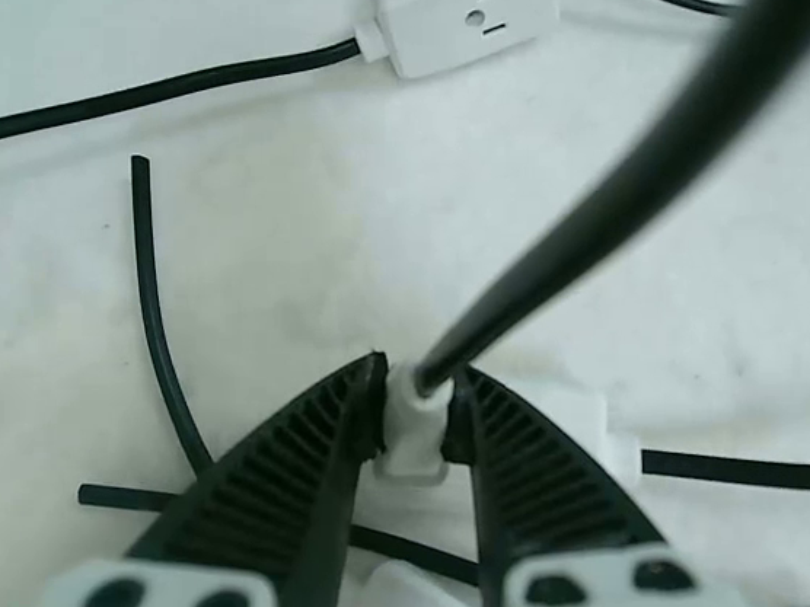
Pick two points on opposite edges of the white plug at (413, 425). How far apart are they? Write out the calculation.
Actual size ≈ 1.2 cm
Edges: (383, 421), (445, 430)
Apparent size = √((445 - 383)² + (430 - 421)²) = 63 px
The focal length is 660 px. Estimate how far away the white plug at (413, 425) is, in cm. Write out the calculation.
Distance from the camera = focal length × actual size / apparent size = 660 × 1.2 / 63 = 12.6 cm
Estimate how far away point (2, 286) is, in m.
0.17
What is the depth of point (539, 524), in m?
0.09
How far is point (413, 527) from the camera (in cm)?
15.0
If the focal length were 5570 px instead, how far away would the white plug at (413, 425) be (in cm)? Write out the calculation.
Distance from the camera = focal length × actual size / apparent size = 5570 × 1.2 / 63 = 106.1 cm
